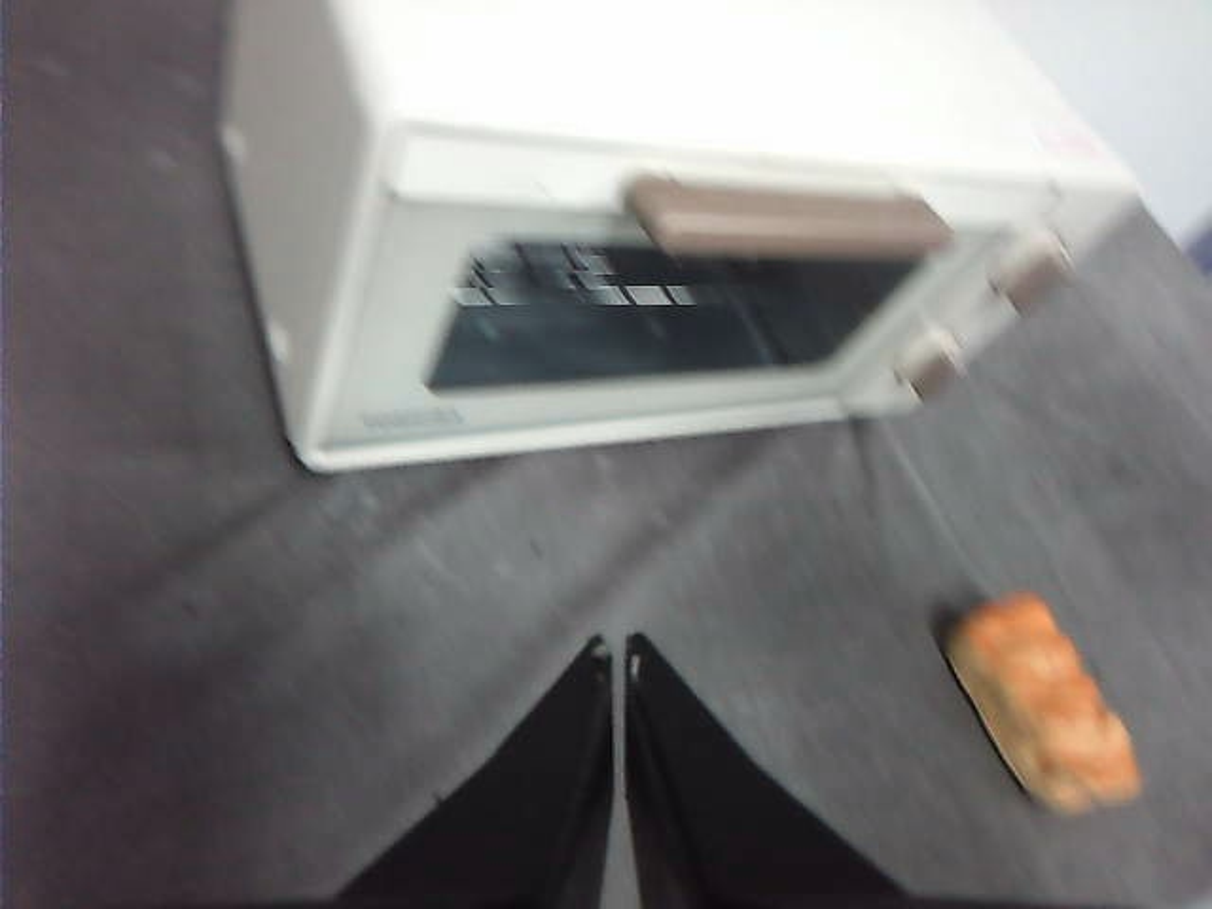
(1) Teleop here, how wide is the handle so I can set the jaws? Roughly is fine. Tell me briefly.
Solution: Around 2 centimeters across.
